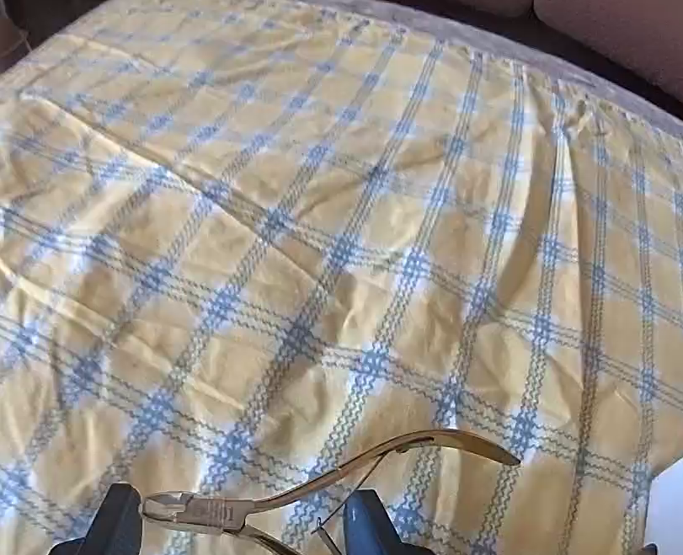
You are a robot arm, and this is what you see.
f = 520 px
The depth offset of the surface at (450,23) relative to the surface at (490,266) is 17.4 cm.
Looking through the camera, the surface at (413,205) is about 22.2 cm away.
The depth of the surface at (272,283) is 18.8 cm.
Between the surface at (164,60) and the surface at (107,278), the one lying at greater depth is the surface at (164,60).
Looking through the camera, the surface at (322,274) is about 19.4 cm away.
